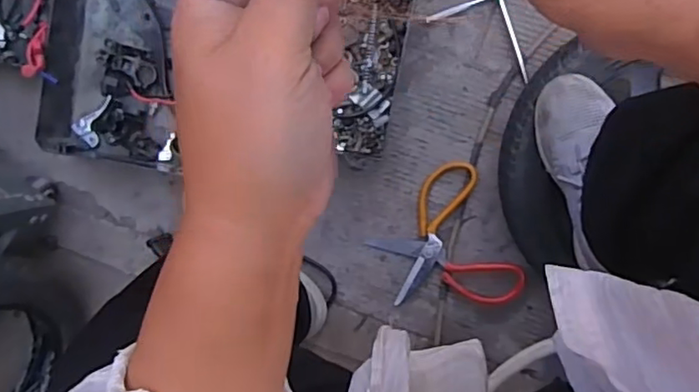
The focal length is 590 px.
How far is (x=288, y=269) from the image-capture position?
0.236 metres

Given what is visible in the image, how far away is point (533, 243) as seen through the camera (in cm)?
69.4

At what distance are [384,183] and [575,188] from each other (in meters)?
0.242

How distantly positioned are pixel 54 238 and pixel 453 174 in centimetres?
55.3

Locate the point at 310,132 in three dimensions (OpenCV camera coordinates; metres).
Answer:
(-0.014, -0.022, 0.203)

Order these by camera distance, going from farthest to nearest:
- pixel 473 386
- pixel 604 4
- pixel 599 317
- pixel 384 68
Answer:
1. pixel 384 68
2. pixel 473 386
3. pixel 599 317
4. pixel 604 4

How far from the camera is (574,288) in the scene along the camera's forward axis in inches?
16.11

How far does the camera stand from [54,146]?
0.725 meters

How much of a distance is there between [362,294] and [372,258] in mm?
51

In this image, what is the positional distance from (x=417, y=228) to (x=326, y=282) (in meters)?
0.139

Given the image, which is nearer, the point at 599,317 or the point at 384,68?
the point at 599,317

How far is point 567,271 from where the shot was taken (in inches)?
16.69

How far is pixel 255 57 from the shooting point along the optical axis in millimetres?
192

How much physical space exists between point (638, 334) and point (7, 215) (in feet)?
2.053

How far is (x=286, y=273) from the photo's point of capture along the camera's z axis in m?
0.235

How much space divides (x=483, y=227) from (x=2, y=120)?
67.6cm

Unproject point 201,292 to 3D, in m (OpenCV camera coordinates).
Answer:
(-0.057, 0.037, 0.224)

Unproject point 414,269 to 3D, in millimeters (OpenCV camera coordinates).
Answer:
(85, 96, 764)

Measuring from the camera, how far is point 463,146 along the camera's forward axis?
2.473ft

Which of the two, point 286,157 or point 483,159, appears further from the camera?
point 483,159

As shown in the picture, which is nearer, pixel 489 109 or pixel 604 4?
pixel 604 4

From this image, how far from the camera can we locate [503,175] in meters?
0.691

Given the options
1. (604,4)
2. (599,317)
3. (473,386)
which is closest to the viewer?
(604,4)
